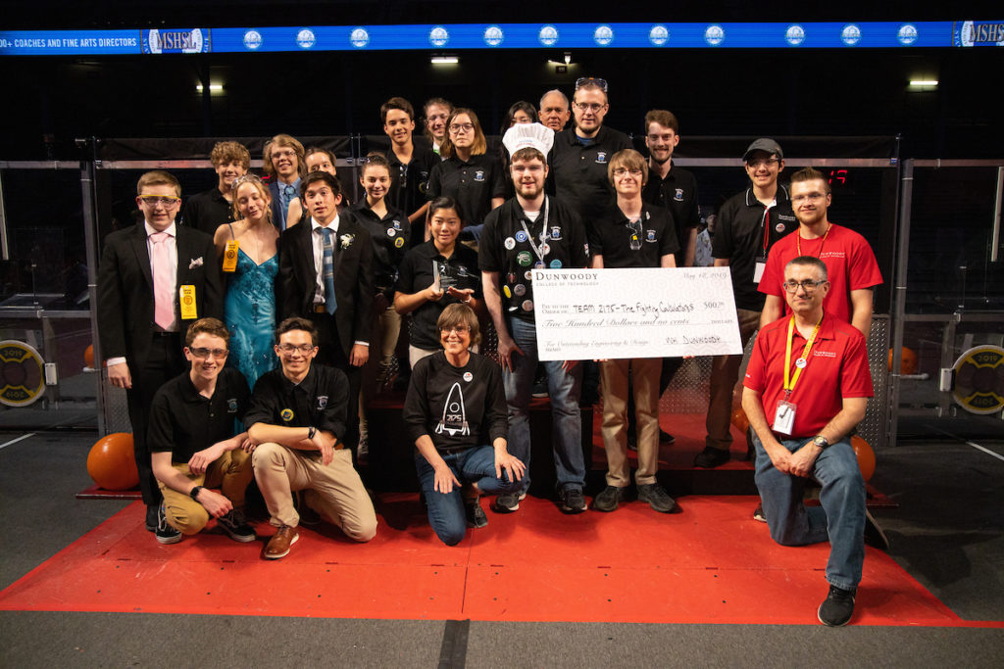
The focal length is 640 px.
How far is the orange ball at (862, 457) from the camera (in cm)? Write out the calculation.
Opposite edges: (853, 435), (868, 481)
Physical size ≈ 34.3 cm
Size in pixels = √((868 - 853)² + (481 - 435)²) = 48 px
Depth = focal length · physical size / size in pixels = 640 · 34.3 / 48 = 457.3 cm
